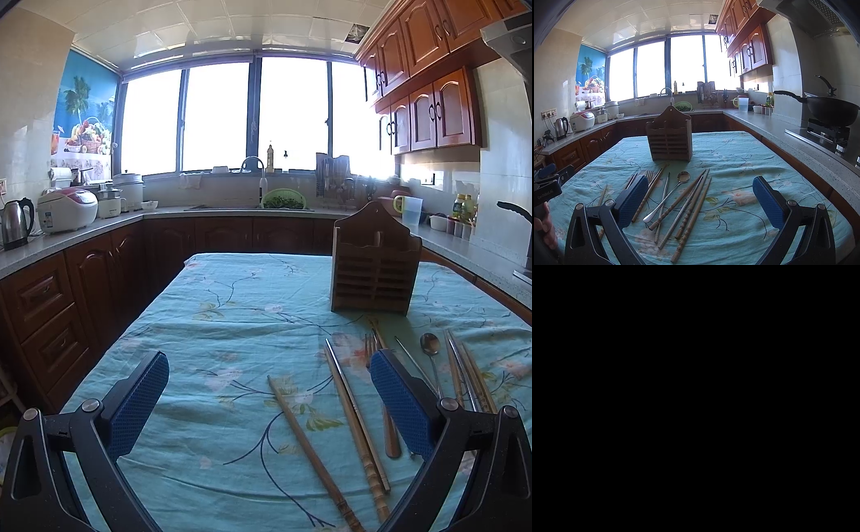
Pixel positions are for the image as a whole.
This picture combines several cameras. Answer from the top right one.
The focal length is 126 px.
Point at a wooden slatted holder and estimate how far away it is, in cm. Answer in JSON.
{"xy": [669, 141], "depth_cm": 37.9}
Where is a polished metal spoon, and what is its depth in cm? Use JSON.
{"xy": [684, 176], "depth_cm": 29.9}
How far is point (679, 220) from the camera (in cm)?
18.2
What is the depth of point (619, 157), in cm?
43.1
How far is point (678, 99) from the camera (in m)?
1.80
